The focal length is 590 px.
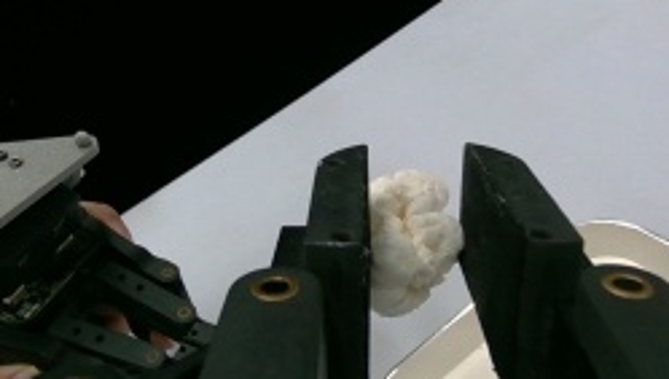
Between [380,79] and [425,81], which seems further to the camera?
[380,79]

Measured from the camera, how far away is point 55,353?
236 millimetres

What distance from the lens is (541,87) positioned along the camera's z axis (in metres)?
0.392

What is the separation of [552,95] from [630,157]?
0.087 metres

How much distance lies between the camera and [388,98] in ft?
1.573

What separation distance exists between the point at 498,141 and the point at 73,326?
26.0 cm

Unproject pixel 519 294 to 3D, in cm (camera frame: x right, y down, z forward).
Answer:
(2.4, 1.4, 7.6)

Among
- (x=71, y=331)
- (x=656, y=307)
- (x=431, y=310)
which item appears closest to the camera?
(x=656, y=307)

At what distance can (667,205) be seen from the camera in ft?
0.899

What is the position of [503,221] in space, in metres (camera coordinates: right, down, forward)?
(0.024, 0.004, 0.082)

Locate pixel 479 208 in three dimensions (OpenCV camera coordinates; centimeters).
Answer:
(2.3, 0.3, 9.1)

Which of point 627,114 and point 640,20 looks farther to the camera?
point 640,20

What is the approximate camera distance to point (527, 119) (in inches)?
14.71

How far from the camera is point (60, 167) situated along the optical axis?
0.229 meters

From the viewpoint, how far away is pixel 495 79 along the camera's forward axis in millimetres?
427

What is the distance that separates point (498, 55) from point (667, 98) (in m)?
0.148

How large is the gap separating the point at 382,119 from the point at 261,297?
1.308ft

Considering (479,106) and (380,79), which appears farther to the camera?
(380,79)

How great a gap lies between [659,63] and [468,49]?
0.529 ft

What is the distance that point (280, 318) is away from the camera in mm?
66

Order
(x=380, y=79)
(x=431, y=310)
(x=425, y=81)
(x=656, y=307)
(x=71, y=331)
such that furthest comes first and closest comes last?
1. (x=380, y=79)
2. (x=425, y=81)
3. (x=431, y=310)
4. (x=71, y=331)
5. (x=656, y=307)

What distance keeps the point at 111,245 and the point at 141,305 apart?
29 mm

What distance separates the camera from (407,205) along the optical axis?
0.316 ft
